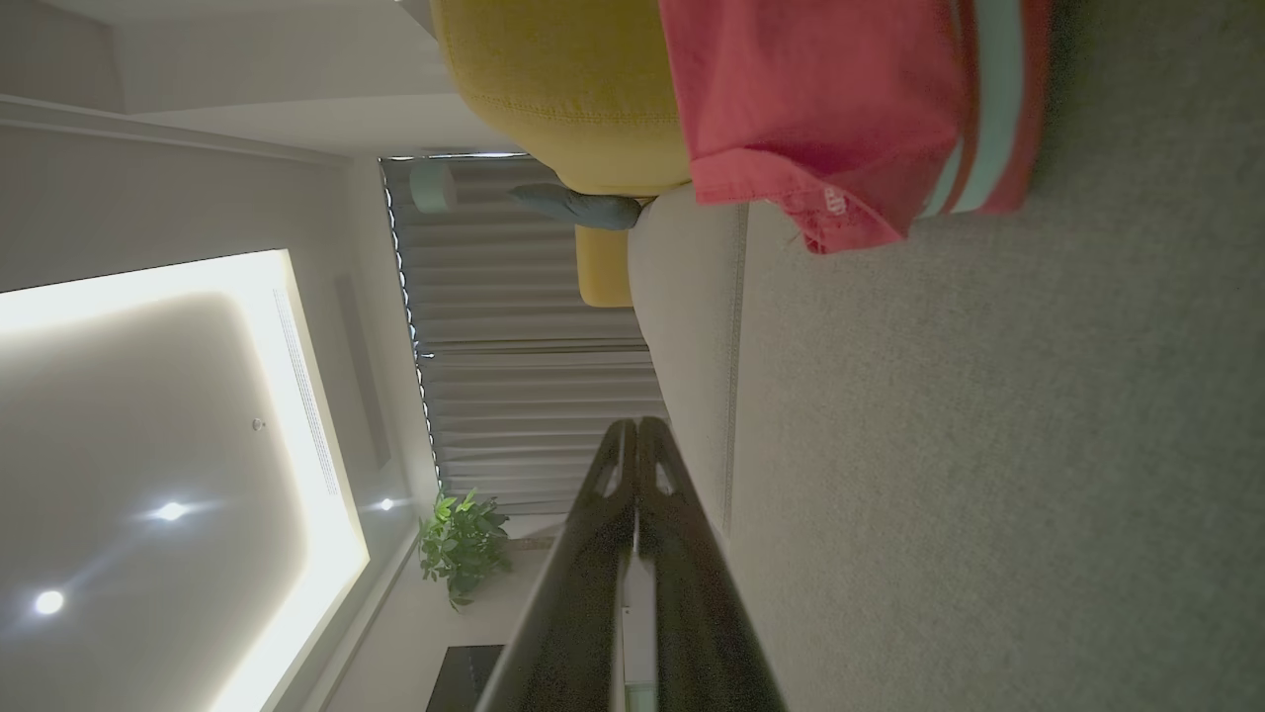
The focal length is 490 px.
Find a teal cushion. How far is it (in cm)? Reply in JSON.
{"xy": [595, 211], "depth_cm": 181.5}
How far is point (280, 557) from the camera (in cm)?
268.8
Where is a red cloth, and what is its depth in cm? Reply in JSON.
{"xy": [818, 82], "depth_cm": 12.8}
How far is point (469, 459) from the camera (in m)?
4.292
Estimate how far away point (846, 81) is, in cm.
12.1
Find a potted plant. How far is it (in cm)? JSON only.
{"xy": [463, 537], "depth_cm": 353.9}
